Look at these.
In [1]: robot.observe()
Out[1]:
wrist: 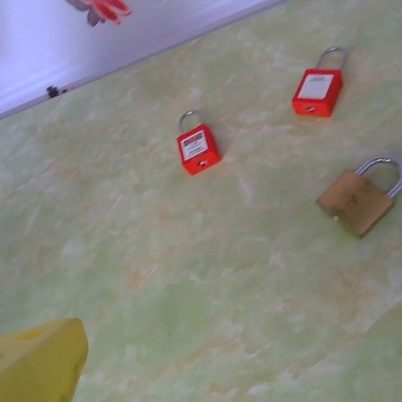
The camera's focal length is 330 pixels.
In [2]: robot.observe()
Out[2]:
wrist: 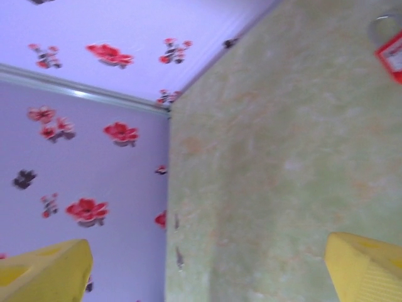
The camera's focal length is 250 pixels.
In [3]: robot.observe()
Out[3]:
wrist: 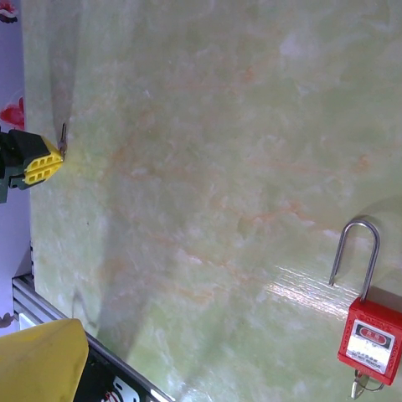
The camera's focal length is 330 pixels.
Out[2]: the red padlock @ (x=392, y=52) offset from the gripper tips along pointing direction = 0.214 m
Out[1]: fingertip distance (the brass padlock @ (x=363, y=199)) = 0.195 m
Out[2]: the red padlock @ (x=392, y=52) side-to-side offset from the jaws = 0.205 m to the right
